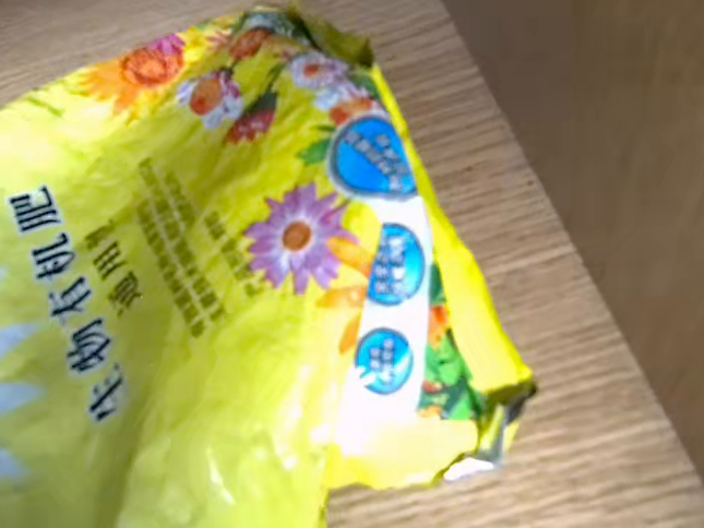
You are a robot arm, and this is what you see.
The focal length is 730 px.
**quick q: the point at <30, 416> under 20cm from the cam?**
Yes

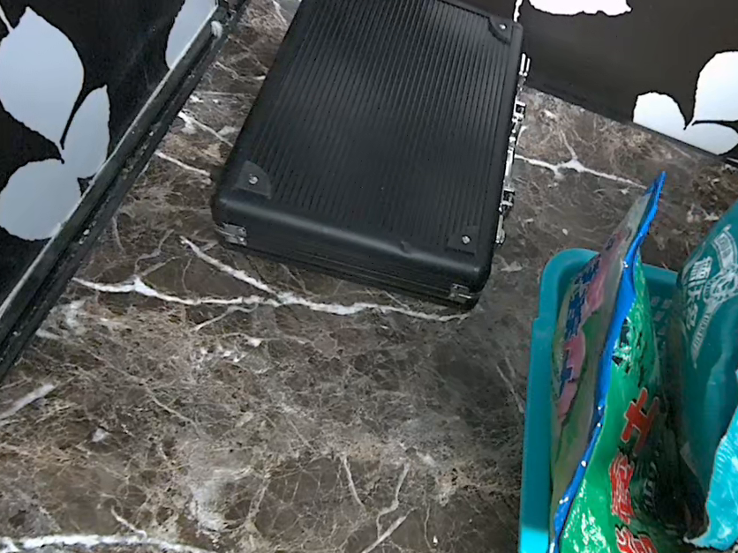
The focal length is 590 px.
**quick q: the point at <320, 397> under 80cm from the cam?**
Yes

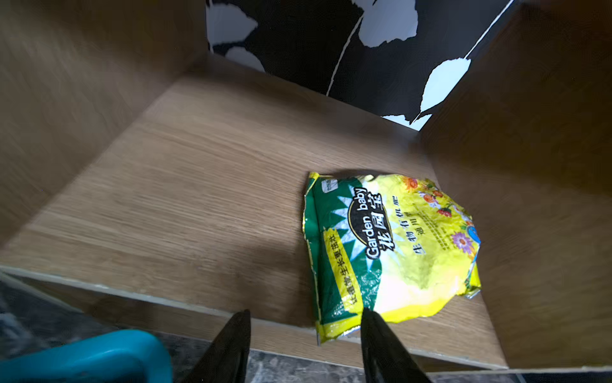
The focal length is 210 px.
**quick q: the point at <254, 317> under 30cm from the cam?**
Yes

